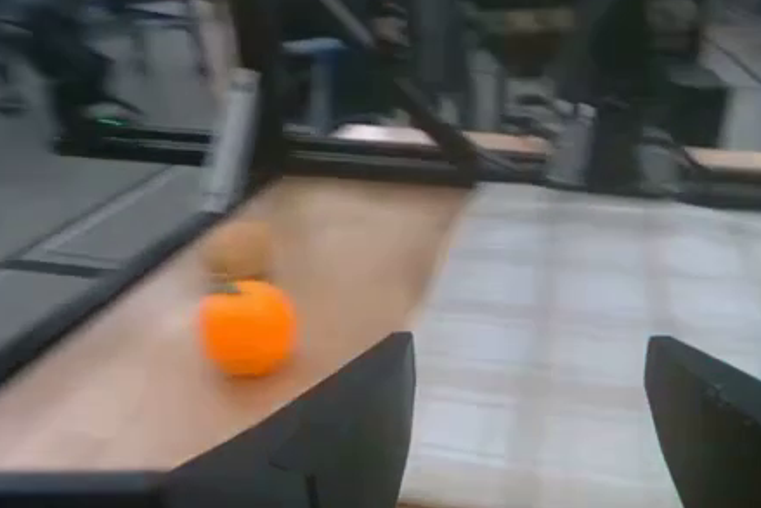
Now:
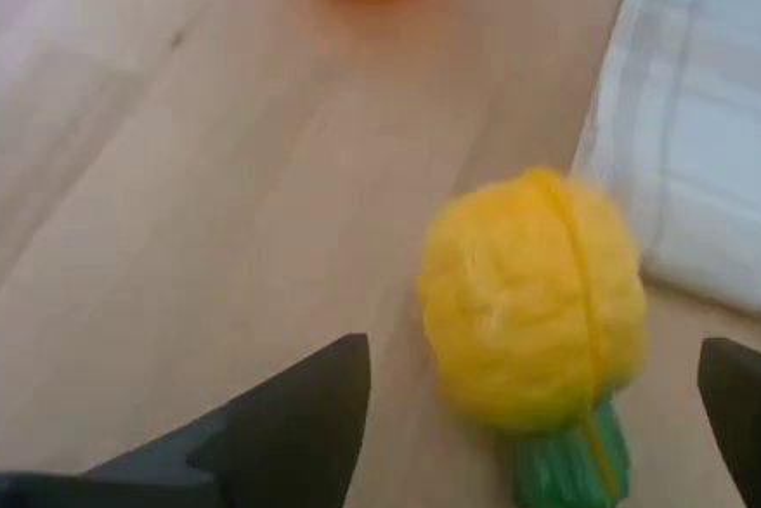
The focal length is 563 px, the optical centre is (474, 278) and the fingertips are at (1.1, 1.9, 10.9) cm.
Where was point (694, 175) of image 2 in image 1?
[431, 441]
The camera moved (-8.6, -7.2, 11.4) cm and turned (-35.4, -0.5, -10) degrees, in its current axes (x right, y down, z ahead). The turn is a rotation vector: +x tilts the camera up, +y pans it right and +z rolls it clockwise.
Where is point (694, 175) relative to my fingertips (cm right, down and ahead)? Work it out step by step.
Same point in image 1: (431, 441)
Lens distortion: small
With the camera's turn undone = (431, 441) rotated by (35.4, 0.5, 10) degrees = (439, 73)
Disparity in x = 439 − 694 = -255 px
Pixels from centre = 439 − 474 = -35 px
Depth = (focal length × move right − pixels from centre × move ahead) ÷ disparity = (563 × (-8.6) − (-35) × 11.4) ÷ (-255) = (-4841.8 − (-399)) ÷ (-255) = -4442.8 ÷ (-255) = 17.4 cm
Right of the camera = (x − centre x) × depth ÷ focal length = (694 − 474) × 17.4 ÷ 563 = 6.8 cm
Down from the camera = (y − centre y) × depth ÷ focal length = (175 − 278) × 17.4 ÷ 563 = -3.2 cm
Offset = (right, down, depth) − fingertips = (6.8, -3.2, 17.4) − (1.1, 1.9, 10.9) = (5.7, -5.1, 6.5) cm
Would closing now pinch that exact spot? no
